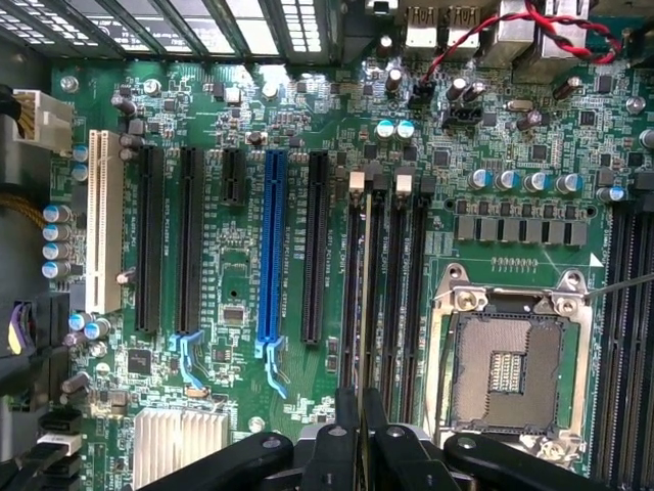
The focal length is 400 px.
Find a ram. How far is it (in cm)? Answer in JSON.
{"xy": [367, 287], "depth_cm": 19.0}
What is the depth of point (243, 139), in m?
0.197
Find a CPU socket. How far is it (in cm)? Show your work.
Location: (508, 369)
Opposite edges: (429, 357), (590, 368)
Apparent span = sqrt((590 - 429)^2 + (368 - 357)^2) = 161 px
True span ≈ 7.8 cm
Depth = focal length * true span / apparent span = 400 * 7.8 / 161 = 19.4 cm
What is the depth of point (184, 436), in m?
0.198
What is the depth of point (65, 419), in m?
0.201
